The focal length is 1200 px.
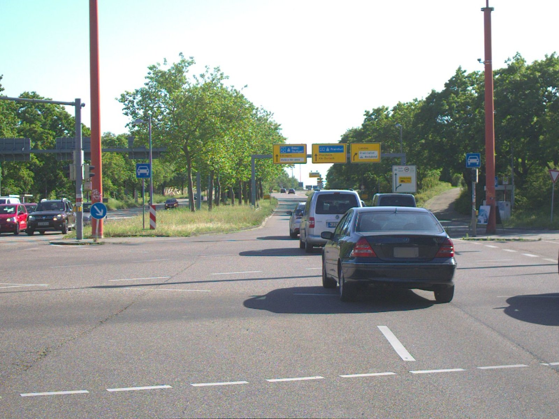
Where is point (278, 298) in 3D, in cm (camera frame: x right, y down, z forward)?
(-1, 137, 1844)

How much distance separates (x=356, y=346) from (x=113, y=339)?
270 cm

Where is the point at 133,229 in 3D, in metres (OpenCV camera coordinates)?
(-5.92, 0.79, 48.51)

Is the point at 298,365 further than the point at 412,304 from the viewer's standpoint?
No

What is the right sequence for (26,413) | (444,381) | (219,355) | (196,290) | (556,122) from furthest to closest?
(556,122) > (196,290) > (219,355) > (444,381) > (26,413)

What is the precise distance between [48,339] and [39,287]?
7.48 m

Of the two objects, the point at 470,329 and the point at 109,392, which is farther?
the point at 470,329

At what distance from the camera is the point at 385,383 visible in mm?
10355

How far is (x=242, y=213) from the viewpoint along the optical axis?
198 feet

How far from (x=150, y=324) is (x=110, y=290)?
5.38 metres

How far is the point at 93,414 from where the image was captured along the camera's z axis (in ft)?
28.6

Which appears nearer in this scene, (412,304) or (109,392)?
(109,392)

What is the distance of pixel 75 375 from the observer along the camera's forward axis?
10666 mm

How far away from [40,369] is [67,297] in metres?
7.67

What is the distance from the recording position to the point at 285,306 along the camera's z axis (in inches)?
675

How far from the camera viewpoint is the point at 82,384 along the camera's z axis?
33.3 feet

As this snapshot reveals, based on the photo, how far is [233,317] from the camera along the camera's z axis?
51.2ft

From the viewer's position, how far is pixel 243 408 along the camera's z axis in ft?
30.0

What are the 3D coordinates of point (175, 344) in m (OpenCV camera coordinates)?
(-1.11, 1.43, 12.81)

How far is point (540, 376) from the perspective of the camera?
35.2 ft

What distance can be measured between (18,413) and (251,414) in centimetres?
173

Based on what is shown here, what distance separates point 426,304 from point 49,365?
25.1 feet

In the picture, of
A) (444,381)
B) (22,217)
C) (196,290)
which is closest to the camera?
(444,381)
